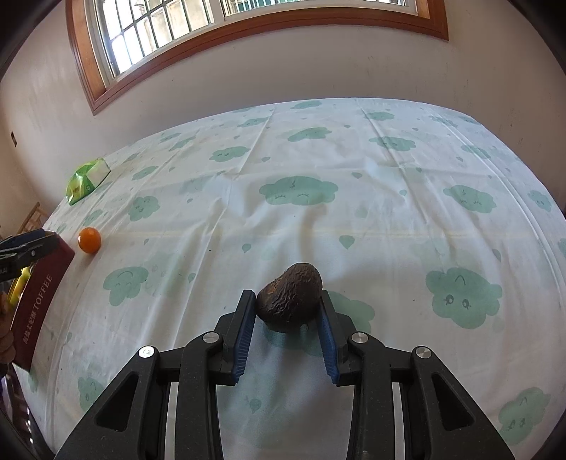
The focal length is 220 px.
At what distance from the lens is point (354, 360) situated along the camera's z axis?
0.070m

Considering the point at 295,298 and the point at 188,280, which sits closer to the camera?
the point at 295,298

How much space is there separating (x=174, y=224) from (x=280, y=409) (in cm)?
19.4

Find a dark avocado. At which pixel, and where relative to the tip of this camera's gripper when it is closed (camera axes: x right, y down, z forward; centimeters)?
[290,297], offset (0.2, -0.9, -3.0)

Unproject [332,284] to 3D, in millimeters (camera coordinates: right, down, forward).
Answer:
(31, 29, 135)

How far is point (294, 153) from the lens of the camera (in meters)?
0.256

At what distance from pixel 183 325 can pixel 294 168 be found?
189 mm

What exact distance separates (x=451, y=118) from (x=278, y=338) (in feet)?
1.720

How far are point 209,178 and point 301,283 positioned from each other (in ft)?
0.675

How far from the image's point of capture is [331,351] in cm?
7.6

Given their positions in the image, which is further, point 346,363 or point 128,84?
point 128,84

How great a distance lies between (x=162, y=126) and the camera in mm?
725

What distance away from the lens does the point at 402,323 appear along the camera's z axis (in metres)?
0.109

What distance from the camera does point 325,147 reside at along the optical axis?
256 millimetres

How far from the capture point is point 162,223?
212 mm

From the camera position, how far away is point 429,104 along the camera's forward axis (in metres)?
0.367

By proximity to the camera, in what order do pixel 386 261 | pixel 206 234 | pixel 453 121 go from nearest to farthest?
1. pixel 386 261
2. pixel 206 234
3. pixel 453 121

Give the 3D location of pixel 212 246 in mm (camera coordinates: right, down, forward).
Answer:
(-60, 6, 175)
